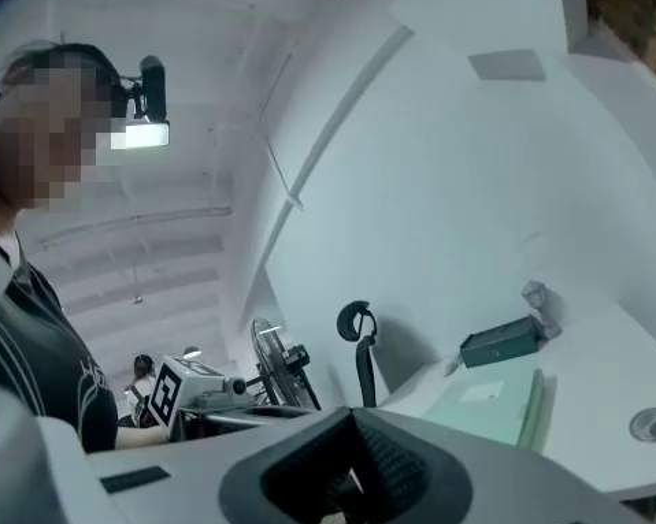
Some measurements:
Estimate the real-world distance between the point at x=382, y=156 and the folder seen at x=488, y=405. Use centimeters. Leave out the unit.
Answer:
101.4
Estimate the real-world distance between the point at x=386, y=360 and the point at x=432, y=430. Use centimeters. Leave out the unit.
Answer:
108.0
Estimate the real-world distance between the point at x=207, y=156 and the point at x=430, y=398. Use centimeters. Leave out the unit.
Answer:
297.2
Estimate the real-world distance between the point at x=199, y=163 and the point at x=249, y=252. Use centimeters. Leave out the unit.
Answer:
125.5
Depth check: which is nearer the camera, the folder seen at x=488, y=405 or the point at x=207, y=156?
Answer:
folder seen at x=488, y=405
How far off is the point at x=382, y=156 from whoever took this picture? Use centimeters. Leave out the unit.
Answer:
92.0
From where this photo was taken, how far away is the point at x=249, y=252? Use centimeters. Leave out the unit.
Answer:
244.1
